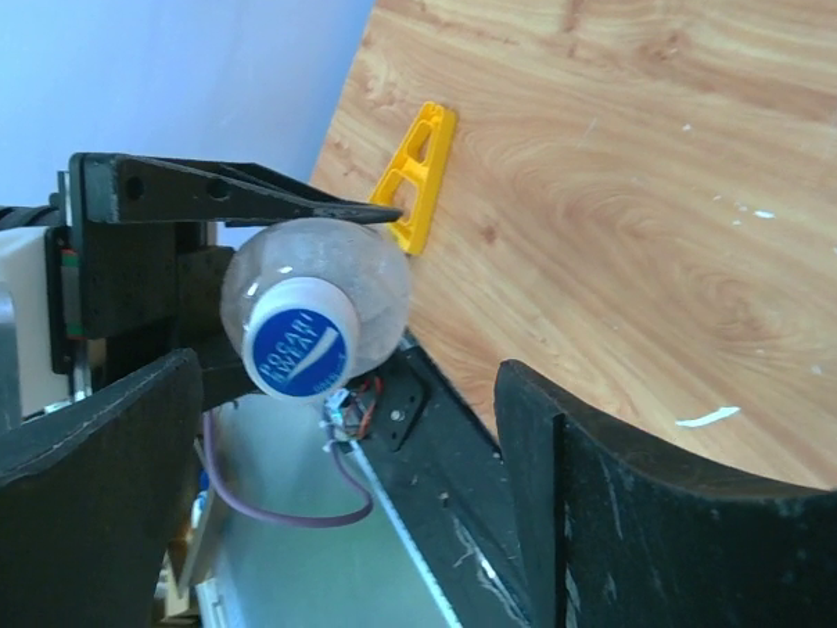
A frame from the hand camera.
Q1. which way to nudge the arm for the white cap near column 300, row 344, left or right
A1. Left

